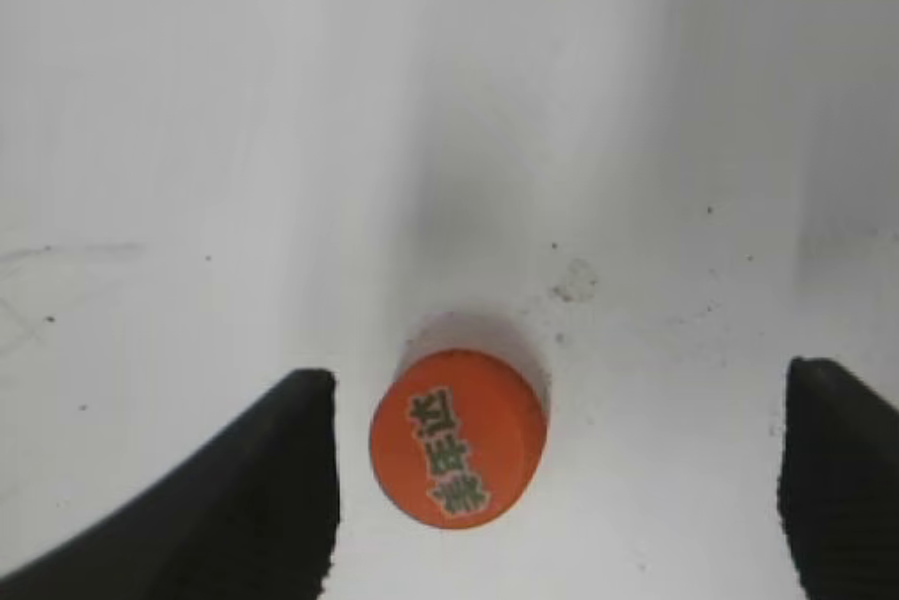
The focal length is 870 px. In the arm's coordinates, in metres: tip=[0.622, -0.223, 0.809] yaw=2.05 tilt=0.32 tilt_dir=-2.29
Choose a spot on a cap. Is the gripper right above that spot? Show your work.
Cap: pixel (457, 439)
Going straight down, the gripper lands at: (580, 370)
Gap right in the image ≈ -0.021 m
Gap up in the image ≈ -0.012 m
Image right, in the arm's axes = (cos(yaw), sin(yaw)) = (cos(2.05), sin(2.05)) = (-0.461, 0.887)
Image up, in the arm's axes = (-sin(yaw), cos(yaw)) = (-0.887, -0.461)
Move = gap right · image right + gap up · image up = -0.021 · (-0.461, 0.887) + (-0.012) · (-0.887, -0.461) = (0.020, -0.013) m
Goal = tip + move = (0.622, -0.223) + (0.020, -0.013) = (0.642, -0.236) m
Distance to move = √(0.020² + (-0.013)²) = 0.024 m
Lined up (within 0.02 m)? 0.024 ≥ 0.02, so no
